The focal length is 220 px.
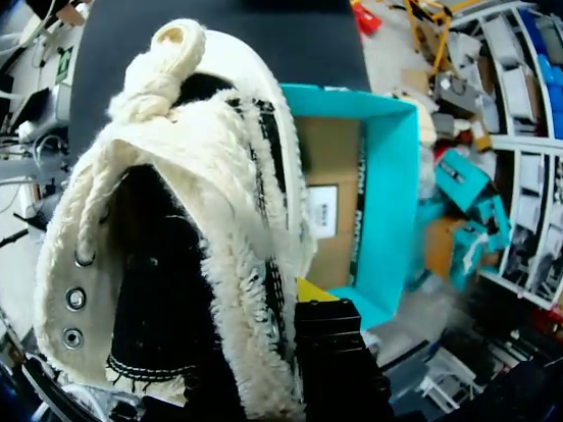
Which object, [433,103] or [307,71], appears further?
[433,103]

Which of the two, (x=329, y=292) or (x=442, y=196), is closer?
(x=329, y=292)

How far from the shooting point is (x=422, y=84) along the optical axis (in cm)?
113.9

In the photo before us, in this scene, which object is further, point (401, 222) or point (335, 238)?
point (335, 238)

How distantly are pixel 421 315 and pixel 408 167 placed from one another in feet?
7.66

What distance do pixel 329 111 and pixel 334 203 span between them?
7.25 inches

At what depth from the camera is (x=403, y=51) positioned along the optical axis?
45.05 inches

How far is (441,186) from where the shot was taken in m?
1.15

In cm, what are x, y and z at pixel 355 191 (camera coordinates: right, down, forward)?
(15.6, -4.1, 43.6)

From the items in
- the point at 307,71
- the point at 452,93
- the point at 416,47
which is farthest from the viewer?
the point at 416,47

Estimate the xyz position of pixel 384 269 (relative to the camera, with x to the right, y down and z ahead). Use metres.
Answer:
(0.198, 0.116, 0.376)

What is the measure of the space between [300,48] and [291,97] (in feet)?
0.67

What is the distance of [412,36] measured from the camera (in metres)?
1.12

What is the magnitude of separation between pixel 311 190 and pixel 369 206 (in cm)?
12.0

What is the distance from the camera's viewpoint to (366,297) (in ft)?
1.38

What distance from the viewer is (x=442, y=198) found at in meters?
1.23

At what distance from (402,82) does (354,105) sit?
4.609 feet

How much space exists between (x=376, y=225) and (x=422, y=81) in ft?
4.96

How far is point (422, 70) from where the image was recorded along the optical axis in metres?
1.12

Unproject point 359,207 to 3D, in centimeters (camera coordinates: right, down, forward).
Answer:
(16.1, -0.7, 42.8)

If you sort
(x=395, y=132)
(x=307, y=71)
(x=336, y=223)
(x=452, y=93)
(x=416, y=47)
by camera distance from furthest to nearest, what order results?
(x=416, y=47) → (x=452, y=93) → (x=336, y=223) → (x=307, y=71) → (x=395, y=132)

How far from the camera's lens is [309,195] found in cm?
41.8

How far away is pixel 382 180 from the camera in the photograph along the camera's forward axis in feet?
1.19
